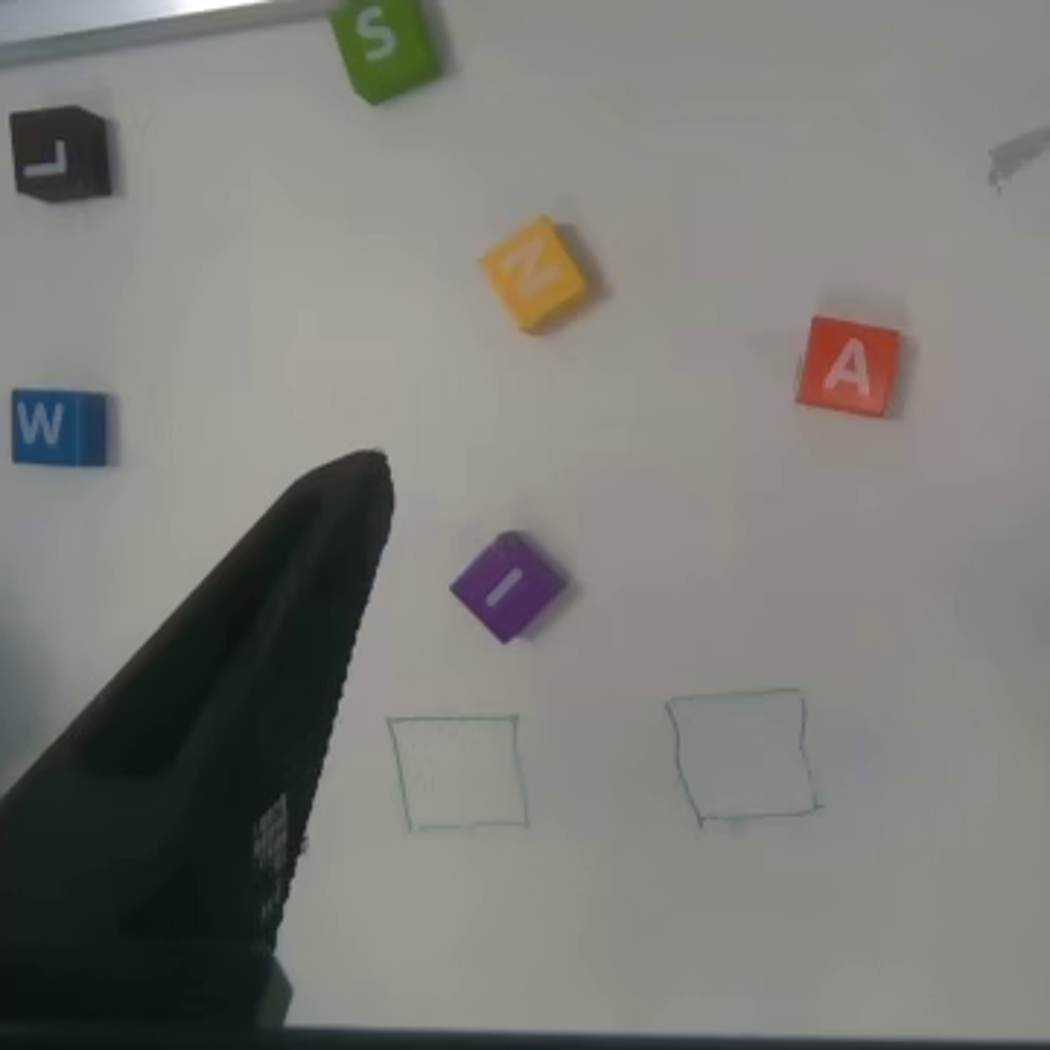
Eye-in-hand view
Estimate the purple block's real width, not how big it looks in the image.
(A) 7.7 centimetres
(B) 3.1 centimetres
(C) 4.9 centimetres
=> B
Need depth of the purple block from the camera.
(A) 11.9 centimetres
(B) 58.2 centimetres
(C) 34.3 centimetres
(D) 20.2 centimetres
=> C
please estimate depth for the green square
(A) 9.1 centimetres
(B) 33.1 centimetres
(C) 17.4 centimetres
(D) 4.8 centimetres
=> B
